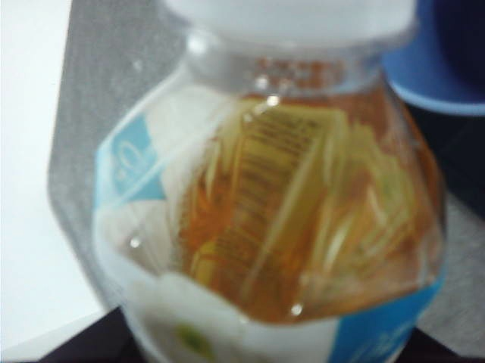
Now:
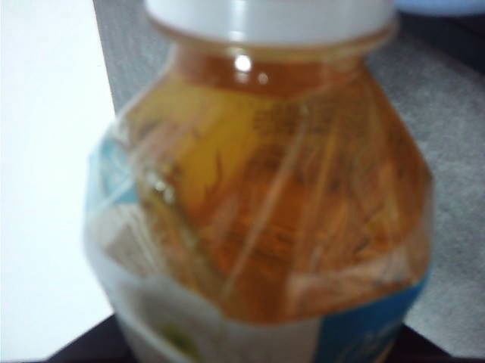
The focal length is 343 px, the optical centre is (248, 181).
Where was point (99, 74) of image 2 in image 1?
[50, 91]
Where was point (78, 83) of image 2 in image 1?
[25, 94]
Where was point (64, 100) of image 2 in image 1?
[4, 108]
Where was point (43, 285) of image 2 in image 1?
out of view
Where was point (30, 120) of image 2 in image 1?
out of view
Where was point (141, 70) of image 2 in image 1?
[100, 99]
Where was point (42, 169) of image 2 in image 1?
out of view
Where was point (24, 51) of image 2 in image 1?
out of view
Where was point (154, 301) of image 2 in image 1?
on the gripper
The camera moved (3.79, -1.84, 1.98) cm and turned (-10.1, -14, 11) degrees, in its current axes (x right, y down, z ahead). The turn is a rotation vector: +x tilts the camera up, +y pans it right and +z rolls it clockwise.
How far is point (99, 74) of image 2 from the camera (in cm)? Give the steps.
In image 1: (50, 91)
Lens distortion: small
Without the rotation = (50, 91) rotated by (10.1, 14, -11) degrees = (125, 67)
Disparity in x = 125 - 99 = 26 px
Pixels from centre = 125 - 248 = -123 px
Depth = (focal length * move right - pixels from centre * move ahead) / disparity = (343 * 3.79 - (-123) * 1.98) / 26 = (1299.97 - (-243.54)) / 26 = 1543.51 / 26 = 59.4 cm
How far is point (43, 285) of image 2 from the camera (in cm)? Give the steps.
In image 1: out of view, so can't triangulate
Depth by eye ≈ 64.4 cm
